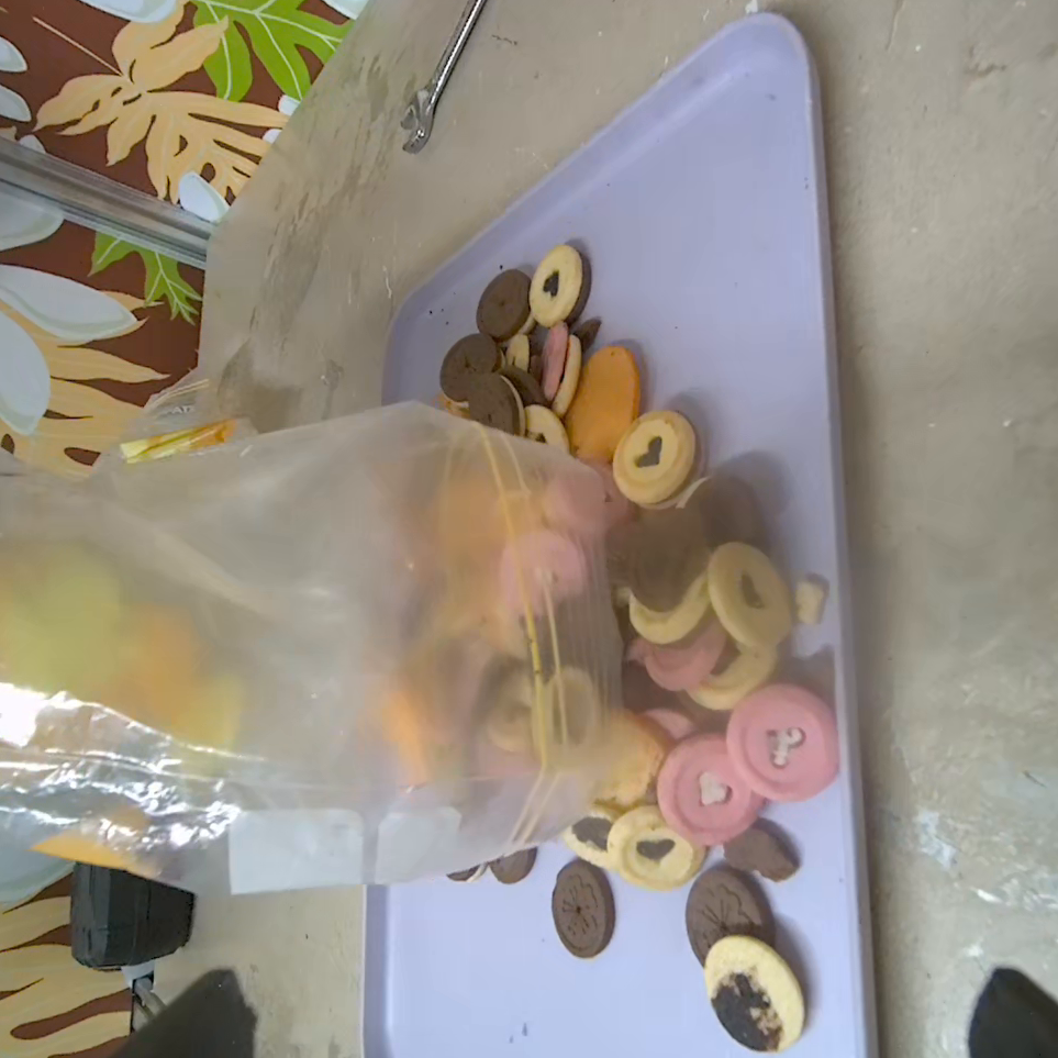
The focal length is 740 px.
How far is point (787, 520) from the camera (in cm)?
22.3
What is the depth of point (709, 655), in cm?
21.8
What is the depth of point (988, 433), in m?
0.184
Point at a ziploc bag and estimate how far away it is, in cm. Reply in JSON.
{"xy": [255, 665], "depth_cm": 17.5}
